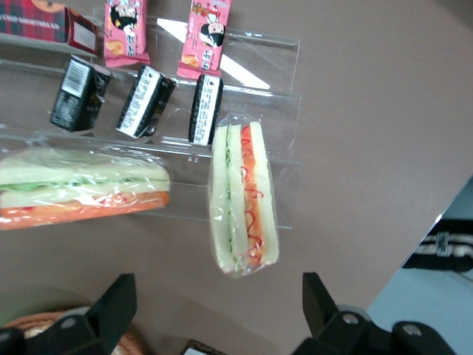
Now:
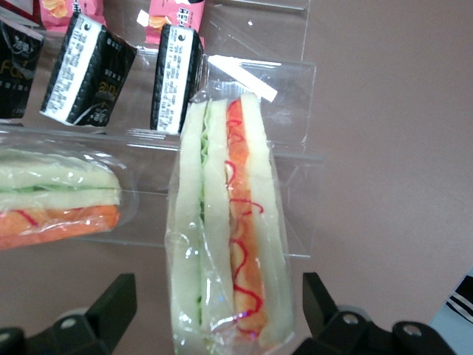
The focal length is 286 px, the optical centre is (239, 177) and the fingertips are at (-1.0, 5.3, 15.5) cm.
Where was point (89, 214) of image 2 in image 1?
[153, 196]
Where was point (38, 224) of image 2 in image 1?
[129, 201]
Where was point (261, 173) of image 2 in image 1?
[263, 174]
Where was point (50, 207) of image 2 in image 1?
[135, 191]
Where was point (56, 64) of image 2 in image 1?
[128, 97]
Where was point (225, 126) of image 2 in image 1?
[240, 143]
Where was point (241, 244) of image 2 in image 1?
[251, 213]
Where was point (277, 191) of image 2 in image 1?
[271, 184]
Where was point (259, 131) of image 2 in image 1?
[261, 148]
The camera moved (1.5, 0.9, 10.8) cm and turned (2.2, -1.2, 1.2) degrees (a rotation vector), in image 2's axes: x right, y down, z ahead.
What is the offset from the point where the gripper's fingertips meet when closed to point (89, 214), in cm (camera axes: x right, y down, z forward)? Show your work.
Match in image 1: (153, 196)
Lens distortion: small
Without the rotation = (153, 196) rotated by (-2.2, 1.2, -1.2) degrees = (160, 209)
Disparity in x = 160 - 89 = 71 px
Pixels from centre = 160 - 239 = -79 px
Depth = (focal length × move right - pixels from centre × move ahead) / disparity = (286 × 1.5 - (-79) × 10.8) / 71 = (429 - (-853.2)) / 71 = 1282.2 / 71 = 18.1 cm
Right of the camera ≈ -9.7 cm
Down from the camera ≈ 2.3 cm
From the fingertips = (right, down, depth) - fingertips = (-9.7, 2.3, 18.1) - (-1.0, 5.3, 15.5) = (-8.7, -3.0, 2.6) cm
Is that point where the fingertips would close? no
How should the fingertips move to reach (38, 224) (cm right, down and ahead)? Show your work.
Match in image 1: (129, 201)
Lens distortion: small
Without the rotation = (129, 201) rotated by (-2.2, 1.2, -1.2) degrees = (136, 214)
Disparity in x = 136 - 38 = 98 px
Pixels from centre = 136 - 239 = -103 px
Depth = (focal length × move right - pixels from centre × move ahead) / disparity = (286 × 1.5 - (-103) × 10.8) / 98 = (429 - (-1112.4)) / 98 = 1541.4 / 98 = 15.7 cm
Right of the camera ≈ -11.2 cm
Down from the camera ≈ 2.6 cm
From the fingertips = (right, down, depth) - fingertips = (-11.2, 2.6, 15.7) - (-1.0, 5.3, 15.5) = (-10.2, -2.7, 0.2) cm
Is that point where the fingertips would close? no
